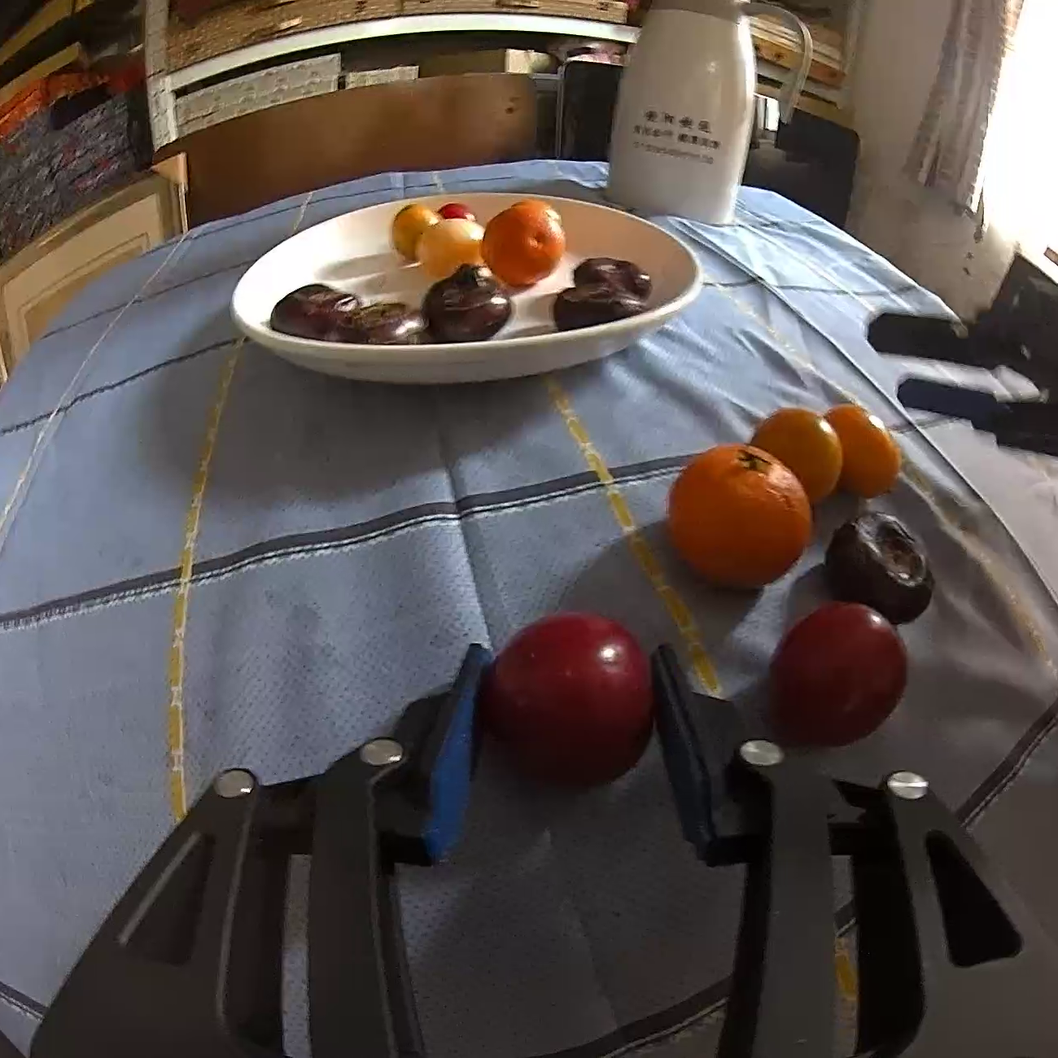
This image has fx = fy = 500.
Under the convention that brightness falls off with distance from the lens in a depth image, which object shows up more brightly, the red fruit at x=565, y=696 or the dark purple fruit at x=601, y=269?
the red fruit
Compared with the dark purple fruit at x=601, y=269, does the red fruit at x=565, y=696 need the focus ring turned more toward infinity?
no
